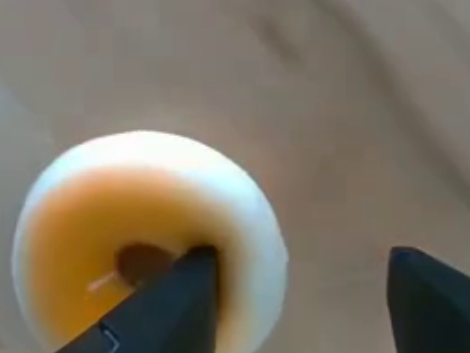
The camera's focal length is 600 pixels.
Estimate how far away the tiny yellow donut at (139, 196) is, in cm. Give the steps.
Actual size ~ 4.8 cm
Opposite edges: (16, 225), (285, 270)
Size in pixels = sqrt((285 - 16)**2 + (270 - 225)**2) = 273 px
Distance from the camera = focal length * actual size / size in pixels = 600 * 4.8 / 273 = 10.5 cm
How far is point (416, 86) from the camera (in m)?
0.106
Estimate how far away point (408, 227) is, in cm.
11.2
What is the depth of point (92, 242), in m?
0.103
